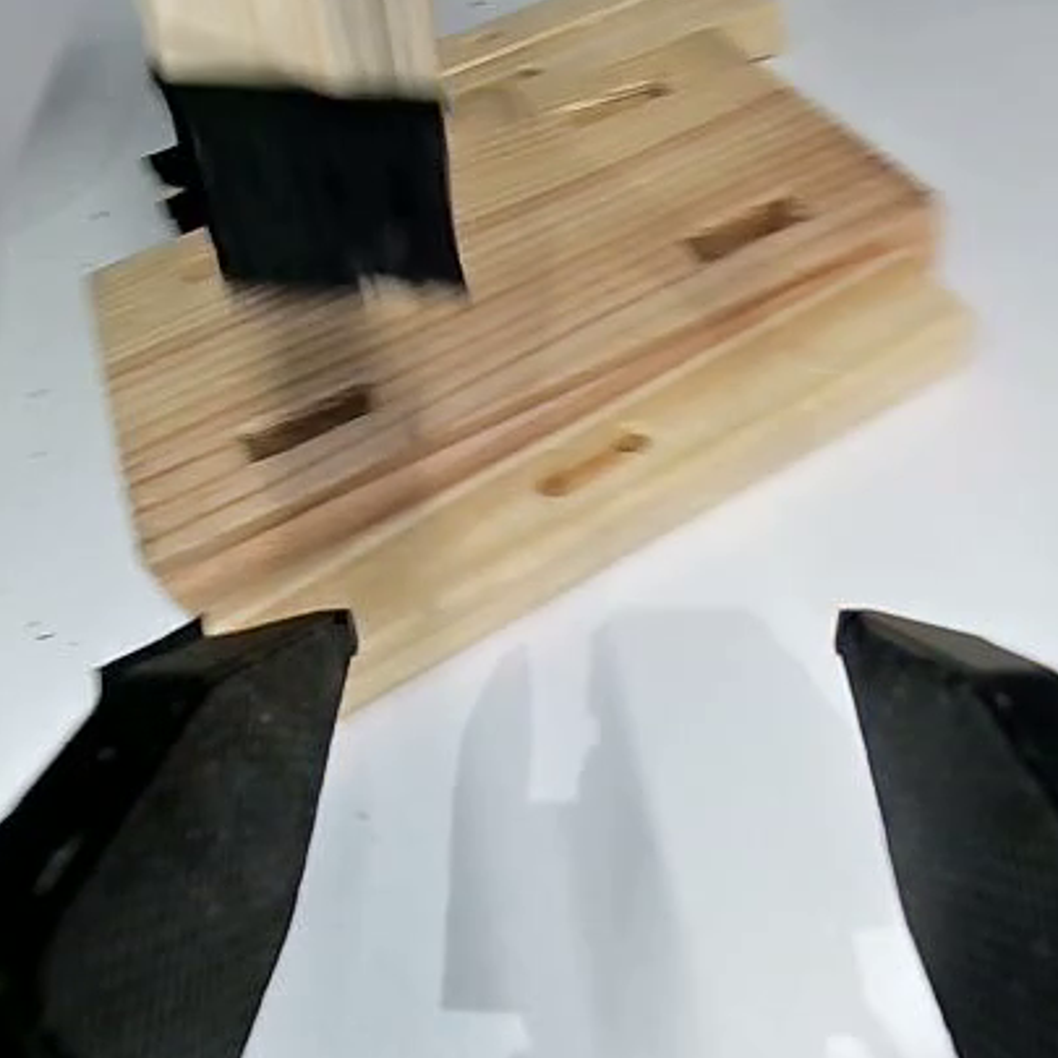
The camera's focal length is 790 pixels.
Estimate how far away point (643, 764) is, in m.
0.179
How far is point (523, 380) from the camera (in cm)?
20.7
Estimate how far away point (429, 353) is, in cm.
21.6
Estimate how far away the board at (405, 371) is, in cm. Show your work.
Actual size ≈ 23.2 cm
Endpoints: (137, 524), (839, 126)
Size in the image = √((839 - 137)² + (524 - 126)²) = 807 px
Depth = focal length × actual size / size in the image = 790 × 23.2 / 807 = 22.7 cm
